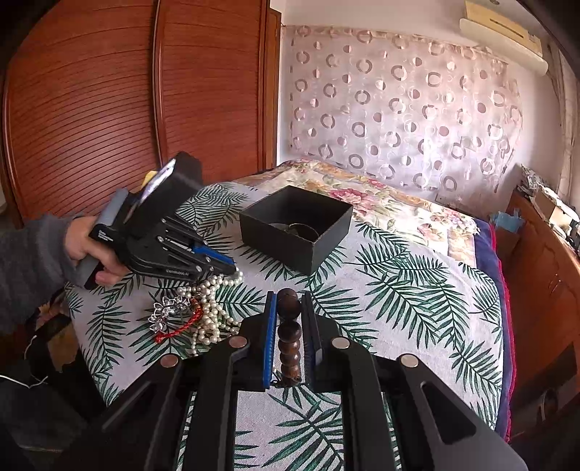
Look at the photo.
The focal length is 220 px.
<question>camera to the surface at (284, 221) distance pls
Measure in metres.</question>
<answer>about 0.409 metres</answer>
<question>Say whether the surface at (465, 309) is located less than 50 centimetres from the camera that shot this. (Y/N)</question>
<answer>Y</answer>
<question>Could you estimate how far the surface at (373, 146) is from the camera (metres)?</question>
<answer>about 1.836 metres</answer>
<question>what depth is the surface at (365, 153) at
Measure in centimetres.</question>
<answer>about 191.5 centimetres</answer>
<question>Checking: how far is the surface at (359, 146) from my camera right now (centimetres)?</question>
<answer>about 190.9 centimetres</answer>
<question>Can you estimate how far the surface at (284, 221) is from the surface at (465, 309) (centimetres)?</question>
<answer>about 34.1 centimetres</answer>
